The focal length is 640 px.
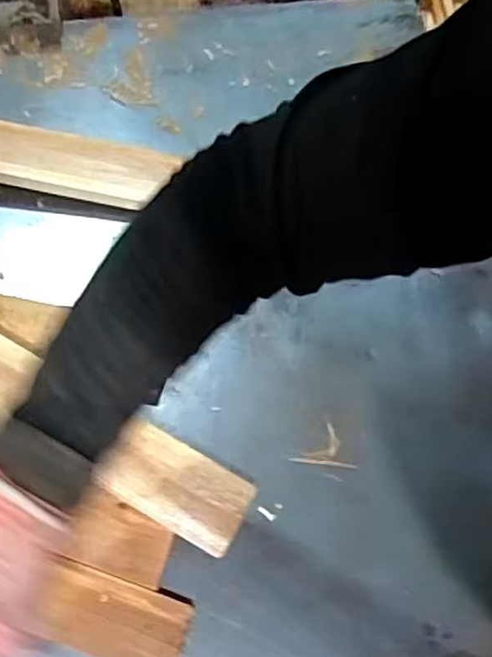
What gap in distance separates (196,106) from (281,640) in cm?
51.6

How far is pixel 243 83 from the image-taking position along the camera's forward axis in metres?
0.72

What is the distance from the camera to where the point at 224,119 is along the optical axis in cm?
70.2

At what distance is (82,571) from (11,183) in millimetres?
365

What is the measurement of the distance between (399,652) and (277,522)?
130 mm

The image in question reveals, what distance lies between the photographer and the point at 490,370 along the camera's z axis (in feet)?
1.97

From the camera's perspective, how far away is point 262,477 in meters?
0.52

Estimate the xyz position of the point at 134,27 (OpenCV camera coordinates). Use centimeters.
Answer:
(-12.4, -30.4, 73.8)

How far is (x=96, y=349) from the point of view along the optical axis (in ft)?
1.01

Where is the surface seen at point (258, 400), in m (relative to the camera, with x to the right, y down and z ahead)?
(0.009, 0.066, 0.547)

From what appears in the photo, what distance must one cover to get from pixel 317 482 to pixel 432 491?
0.09 meters

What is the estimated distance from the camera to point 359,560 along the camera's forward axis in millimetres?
493

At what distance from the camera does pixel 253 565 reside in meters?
0.48

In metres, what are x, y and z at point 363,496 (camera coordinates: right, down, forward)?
(0.092, 0.139, 0.519)

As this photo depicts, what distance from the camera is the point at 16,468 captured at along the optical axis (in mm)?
296

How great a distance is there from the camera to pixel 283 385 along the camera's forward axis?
0.56m

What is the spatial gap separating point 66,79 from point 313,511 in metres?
0.50

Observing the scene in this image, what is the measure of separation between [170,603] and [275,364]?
0.22m
